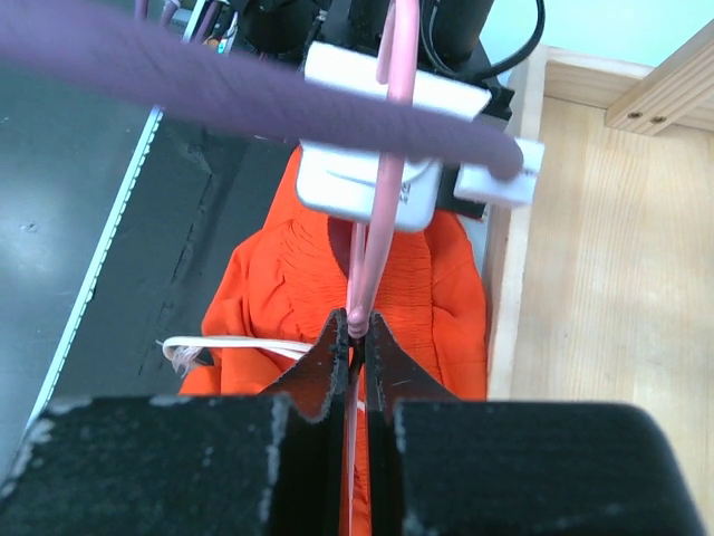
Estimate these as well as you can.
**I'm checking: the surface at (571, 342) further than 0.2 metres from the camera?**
yes

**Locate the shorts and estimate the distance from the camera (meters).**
(435, 300), 0.33 metres

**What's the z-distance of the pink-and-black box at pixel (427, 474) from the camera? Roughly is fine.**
I don't see the pink-and-black box anywhere in the frame.

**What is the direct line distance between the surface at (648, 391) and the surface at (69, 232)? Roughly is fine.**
roughly 0.50 metres

